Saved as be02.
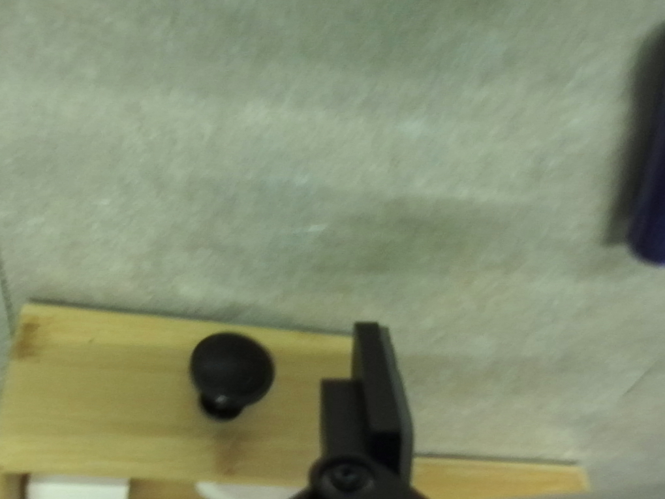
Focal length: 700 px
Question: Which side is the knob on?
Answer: left

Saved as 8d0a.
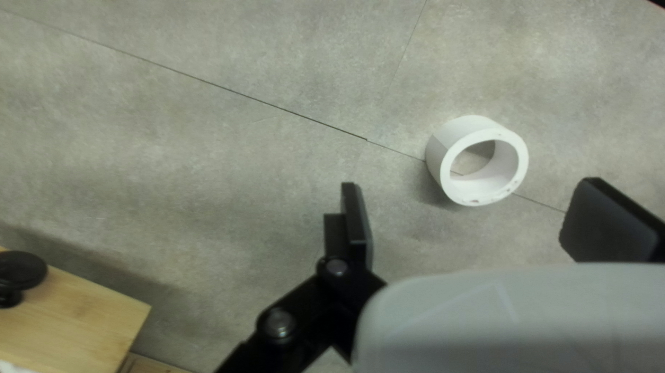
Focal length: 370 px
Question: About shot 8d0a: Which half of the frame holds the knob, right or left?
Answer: left

